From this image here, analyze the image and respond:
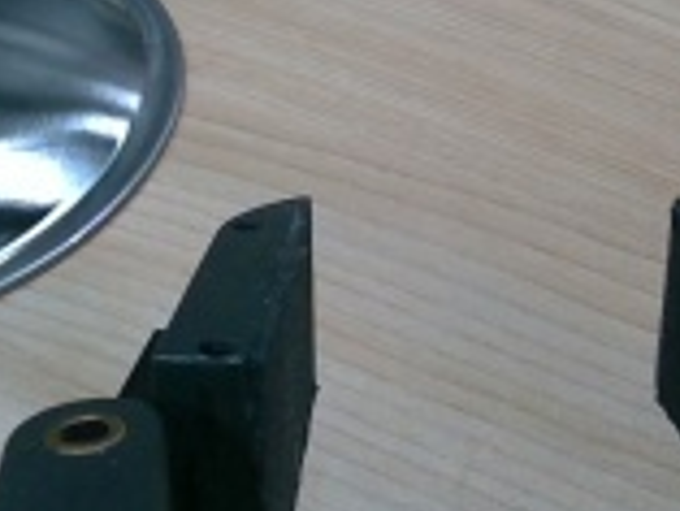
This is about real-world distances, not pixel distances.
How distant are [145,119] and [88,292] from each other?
0.05 metres

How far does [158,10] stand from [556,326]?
146 millimetres

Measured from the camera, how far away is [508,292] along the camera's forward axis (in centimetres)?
20.8

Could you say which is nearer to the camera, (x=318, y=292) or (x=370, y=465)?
(x=370, y=465)

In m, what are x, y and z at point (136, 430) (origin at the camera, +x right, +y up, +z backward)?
(-0.015, -0.013, -0.071)

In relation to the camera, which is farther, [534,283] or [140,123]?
[140,123]

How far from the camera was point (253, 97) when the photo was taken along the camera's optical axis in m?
0.25

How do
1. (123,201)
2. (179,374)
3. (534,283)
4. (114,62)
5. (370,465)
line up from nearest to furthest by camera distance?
(179,374) → (370,465) → (534,283) → (123,201) → (114,62)

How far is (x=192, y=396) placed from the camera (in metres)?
0.07

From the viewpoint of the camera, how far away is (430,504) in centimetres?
18.1

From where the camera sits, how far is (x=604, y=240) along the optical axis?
0.707 ft

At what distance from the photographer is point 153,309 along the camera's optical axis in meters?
0.21

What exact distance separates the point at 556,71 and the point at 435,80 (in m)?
0.03

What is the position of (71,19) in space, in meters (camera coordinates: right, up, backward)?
(-0.074, 0.065, -0.263)

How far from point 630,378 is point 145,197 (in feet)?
0.39

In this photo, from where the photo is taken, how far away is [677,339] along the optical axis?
0.340 ft

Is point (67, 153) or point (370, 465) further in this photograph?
point (67, 153)

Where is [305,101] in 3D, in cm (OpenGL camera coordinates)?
(-0.9, 4.1, -24.8)

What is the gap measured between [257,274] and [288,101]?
16.6 centimetres

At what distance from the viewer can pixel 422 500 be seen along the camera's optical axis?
181 mm

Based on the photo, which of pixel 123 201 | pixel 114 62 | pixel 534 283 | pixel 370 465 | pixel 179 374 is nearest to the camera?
pixel 179 374

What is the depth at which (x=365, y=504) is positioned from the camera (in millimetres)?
181

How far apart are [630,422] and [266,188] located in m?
0.10
